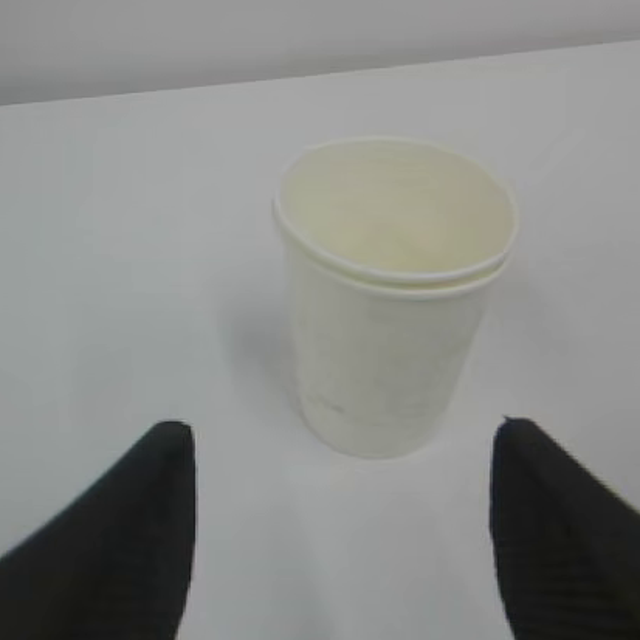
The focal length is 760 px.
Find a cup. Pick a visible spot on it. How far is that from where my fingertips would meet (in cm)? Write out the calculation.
Where the fingertips would meet: at (344, 477), depth ≈ 12.0 cm
Cup: at (397, 228), depth ≈ 24.8 cm
Ahead = object depth - fingertip depth = 24.8 - 12.0 = 12.8 cm
Right of the fingertips ≈ 2.0 cm
Down from the fingertips ≈ -4.7 cm
Total distance = √(ahead² + right² + down²) = √(12.8² + 2.0² + (-4.7)²) = 13.8 cm
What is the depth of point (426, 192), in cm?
24.1
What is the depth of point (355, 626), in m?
0.214
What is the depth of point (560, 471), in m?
0.099
